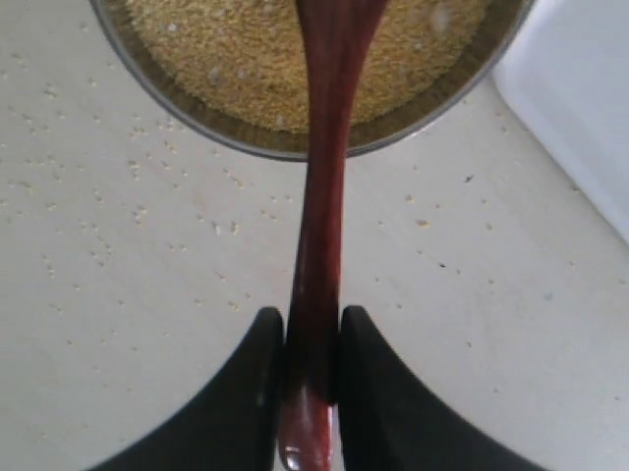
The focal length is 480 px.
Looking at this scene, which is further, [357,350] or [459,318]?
[459,318]

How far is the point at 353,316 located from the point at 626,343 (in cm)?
21.3

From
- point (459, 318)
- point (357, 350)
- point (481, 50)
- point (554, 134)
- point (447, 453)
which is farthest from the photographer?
point (459, 318)

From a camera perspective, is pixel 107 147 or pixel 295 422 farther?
pixel 107 147

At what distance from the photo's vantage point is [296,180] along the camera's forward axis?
0.227 metres

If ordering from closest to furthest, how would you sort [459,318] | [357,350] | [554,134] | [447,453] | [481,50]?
[447,453]
[357,350]
[481,50]
[554,134]
[459,318]

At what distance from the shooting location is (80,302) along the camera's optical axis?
0.809ft

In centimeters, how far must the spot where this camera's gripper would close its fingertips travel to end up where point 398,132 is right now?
7.5

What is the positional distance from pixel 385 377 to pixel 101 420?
9.38 inches

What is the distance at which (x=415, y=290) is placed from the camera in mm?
244

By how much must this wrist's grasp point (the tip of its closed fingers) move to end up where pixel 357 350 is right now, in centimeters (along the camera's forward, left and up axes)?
(-2.6, -0.9, 0.6)

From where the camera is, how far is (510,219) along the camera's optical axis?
0.762 ft

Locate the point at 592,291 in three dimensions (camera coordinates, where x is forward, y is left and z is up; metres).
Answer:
(0.243, -0.139, -0.038)

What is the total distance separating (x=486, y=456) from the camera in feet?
0.206

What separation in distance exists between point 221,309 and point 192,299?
16mm

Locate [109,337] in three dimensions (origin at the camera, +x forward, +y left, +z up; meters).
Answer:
(0.253, 0.105, -0.063)

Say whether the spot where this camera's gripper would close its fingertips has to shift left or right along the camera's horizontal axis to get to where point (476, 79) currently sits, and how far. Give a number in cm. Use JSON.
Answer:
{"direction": "right", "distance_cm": 5.2}

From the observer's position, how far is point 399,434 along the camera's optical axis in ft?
0.224

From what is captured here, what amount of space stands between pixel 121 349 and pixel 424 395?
0.215m

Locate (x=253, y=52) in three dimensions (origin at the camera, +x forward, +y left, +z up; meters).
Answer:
(0.171, 0.021, 0.058)

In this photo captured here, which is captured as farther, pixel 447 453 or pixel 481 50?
pixel 481 50

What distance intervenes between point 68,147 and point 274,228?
101 mm

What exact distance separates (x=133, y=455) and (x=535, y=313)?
0.756ft

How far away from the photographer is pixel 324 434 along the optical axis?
0.107 m

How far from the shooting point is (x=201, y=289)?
244 mm

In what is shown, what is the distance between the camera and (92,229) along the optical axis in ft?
0.772

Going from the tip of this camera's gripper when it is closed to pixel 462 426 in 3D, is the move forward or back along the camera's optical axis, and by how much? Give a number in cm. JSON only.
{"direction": "back", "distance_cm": 4.9}
